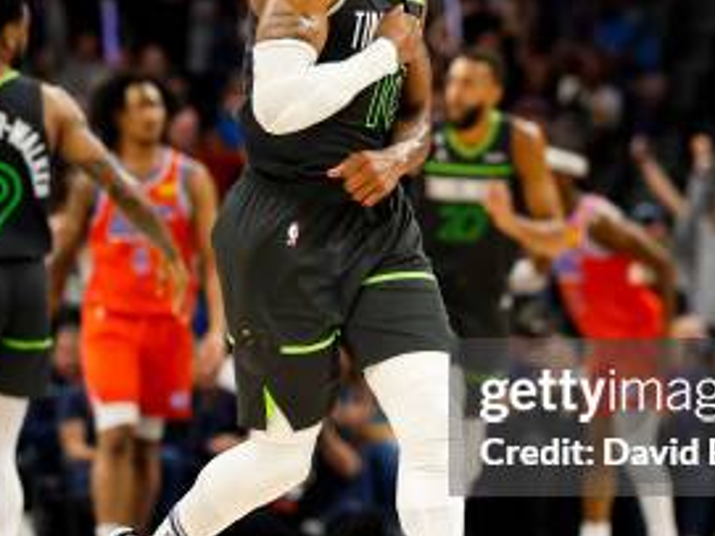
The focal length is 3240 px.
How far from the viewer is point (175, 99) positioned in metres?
19.3

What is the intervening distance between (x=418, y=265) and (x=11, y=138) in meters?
3.00

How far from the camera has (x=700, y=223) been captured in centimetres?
2087

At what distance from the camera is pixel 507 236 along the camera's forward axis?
14.3 m

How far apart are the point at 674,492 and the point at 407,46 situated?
912 cm

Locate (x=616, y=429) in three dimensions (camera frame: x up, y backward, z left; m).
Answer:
(-0.80, -16.22, -1.29)

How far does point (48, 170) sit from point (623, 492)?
258 inches

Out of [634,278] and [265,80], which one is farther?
[634,278]

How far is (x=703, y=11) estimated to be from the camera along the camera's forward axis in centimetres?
2569

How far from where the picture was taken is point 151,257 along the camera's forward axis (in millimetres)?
13855

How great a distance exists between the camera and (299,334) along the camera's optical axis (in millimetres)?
8610

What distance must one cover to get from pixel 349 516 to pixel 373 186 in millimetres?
8697

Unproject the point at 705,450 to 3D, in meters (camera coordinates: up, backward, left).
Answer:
(-0.89, -15.84, -1.70)

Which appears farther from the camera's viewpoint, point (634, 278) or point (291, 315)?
point (634, 278)

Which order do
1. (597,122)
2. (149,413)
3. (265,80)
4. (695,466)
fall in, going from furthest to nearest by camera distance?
(597,122)
(695,466)
(149,413)
(265,80)

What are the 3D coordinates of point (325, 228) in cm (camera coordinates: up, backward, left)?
(11, -863, 8)

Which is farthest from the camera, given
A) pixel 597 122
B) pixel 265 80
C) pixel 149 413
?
pixel 597 122

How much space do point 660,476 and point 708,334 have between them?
3.98 m

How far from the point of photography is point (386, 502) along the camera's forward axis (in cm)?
1766

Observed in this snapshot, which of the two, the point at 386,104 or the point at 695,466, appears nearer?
the point at 386,104

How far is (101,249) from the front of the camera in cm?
1397

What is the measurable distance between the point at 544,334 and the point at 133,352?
4.71m

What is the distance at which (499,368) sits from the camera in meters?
14.5
